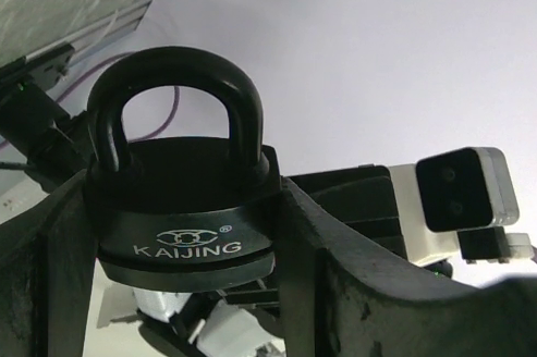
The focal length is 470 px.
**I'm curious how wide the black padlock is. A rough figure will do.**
50 mm

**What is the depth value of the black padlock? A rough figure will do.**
118 mm

